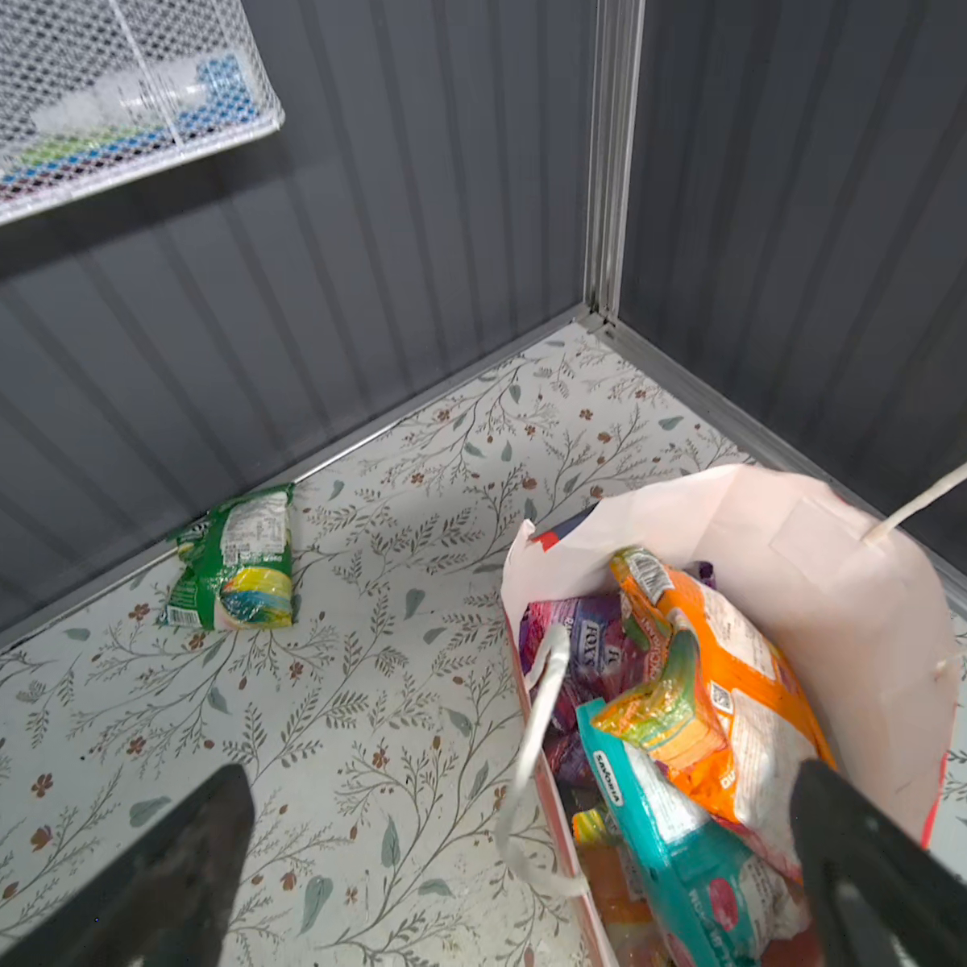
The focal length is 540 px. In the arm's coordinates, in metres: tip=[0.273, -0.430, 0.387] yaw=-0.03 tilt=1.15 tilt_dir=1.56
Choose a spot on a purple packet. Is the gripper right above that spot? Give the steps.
Purple packet: at (583, 645)
Where the gripper would land: (544, 911)
Offset right in the picture ≈ 0.027 m
Offset up in the picture ≈ 0.100 m
Picture right, in the arm's axes = (cos(yaw), sin(yaw)) = (cos(-0.03), sin(-0.03)) = (1.000, -0.030)
Picture up, in the arm's axes = (-sin(yaw), cos(yaw)) = (0.030, 1.000)
Move = offset right × picture right + offset up × picture up = 0.027 × (1.000, -0.030) + 0.100 × (0.030, 1.000) = (0.030, 0.099) m
New position = tip + move = (0.273, -0.430) + (0.030, 0.099) = (0.303, -0.331) m
Distance to move = √(0.030² + 0.099²) = 0.103 m
Lined up (within 0.02 m)? 0.103 ≥ 0.02, so no
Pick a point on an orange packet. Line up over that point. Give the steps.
Orange packet: at (732, 693)
Where the gripper would land: (544, 911)
Offset right in the picture ≈ 0.089 m
Offset up in the picture ≈ 0.063 m
Picture right, in the arm's axes = (cos(yaw), sin(yaw)) = (cos(-0.03), sin(-0.03)) = (1.000, -0.030)
Picture up, in the arm's axes = (-sin(yaw), cos(yaw)) = (0.030, 1.000)
Move = offset right × picture right + offset up × picture up = 0.089 × (1.000, -0.030) + 0.063 × (0.030, 1.000) = (0.091, 0.060) m
New position = tip + move = (0.273, -0.430) + (0.091, 0.060) = (0.364, -0.370) m
Distance to move = √(0.091² + 0.060²) = 0.109 m
Lined up before moving (within 0.02 m)? 0.109 ≥ 0.02, so no
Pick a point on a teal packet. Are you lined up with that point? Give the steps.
Teal packet: at (674, 846)
Where the gripper would land: (544, 911)
Offset right in the picture ≈ 0.059 m
Offset up in the picture ≈ 0.012 m
Picture right, in the arm's axes = (cos(yaw), sin(yaw)) = (cos(-0.03), sin(-0.03)) = (1.000, -0.030)
Picture up, in the arm's axes = (-sin(yaw), cos(yaw)) = (0.030, 1.000)
Move = offset right × picture right + offset up × picture up = 0.059 × (1.000, -0.030) + 0.012 × (0.030, 1.000) = (0.059, 0.010) m
New position = tip + move = (0.273, -0.430) + (0.059, 0.010) = (0.332, -0.420) m
Distance to move = √(0.059² + 0.010²) = 0.060 m
Lined up (within 0.02 m)? 0.060 ≥ 0.02, so no
